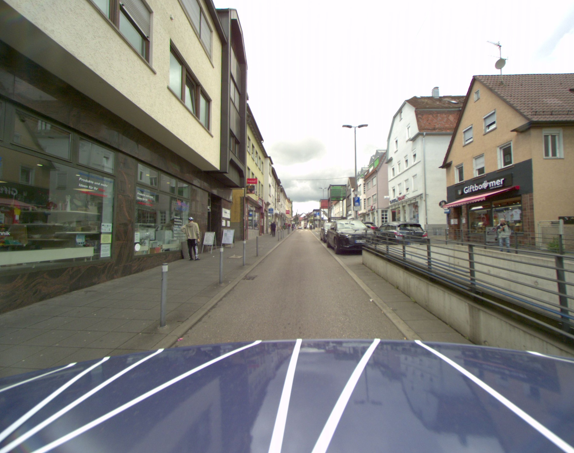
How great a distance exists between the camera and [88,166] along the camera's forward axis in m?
6.99

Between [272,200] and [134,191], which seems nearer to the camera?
[134,191]

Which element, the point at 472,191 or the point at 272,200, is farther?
the point at 272,200

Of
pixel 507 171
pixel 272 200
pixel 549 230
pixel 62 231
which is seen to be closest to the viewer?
pixel 62 231

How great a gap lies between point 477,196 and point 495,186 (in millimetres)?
1757

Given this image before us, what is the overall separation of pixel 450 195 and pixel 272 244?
1523 centimetres

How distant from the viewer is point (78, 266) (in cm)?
602

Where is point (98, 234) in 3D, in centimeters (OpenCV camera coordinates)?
(-447, 19, 576)

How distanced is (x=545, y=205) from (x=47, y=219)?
20.1 m

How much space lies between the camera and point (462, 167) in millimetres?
16969

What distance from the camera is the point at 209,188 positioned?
11959 millimetres

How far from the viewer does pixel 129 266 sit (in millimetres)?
6603

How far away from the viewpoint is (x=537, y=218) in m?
11.3

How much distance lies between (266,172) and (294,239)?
1082 cm

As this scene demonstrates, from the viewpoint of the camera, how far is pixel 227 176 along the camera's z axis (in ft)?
39.2

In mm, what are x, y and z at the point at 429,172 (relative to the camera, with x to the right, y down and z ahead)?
(14448, -5425, 22512)

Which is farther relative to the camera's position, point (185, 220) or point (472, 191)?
point (472, 191)

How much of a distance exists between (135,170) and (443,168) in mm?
21643

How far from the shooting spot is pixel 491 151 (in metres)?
14.1

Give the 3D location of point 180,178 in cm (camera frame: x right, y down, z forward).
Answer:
(-408, -184, 910)

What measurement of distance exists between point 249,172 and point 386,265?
17148 mm

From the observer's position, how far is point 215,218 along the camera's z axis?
1379cm

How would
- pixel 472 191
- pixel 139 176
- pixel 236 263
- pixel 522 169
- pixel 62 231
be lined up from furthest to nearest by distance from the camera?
pixel 472 191
pixel 522 169
pixel 236 263
pixel 139 176
pixel 62 231
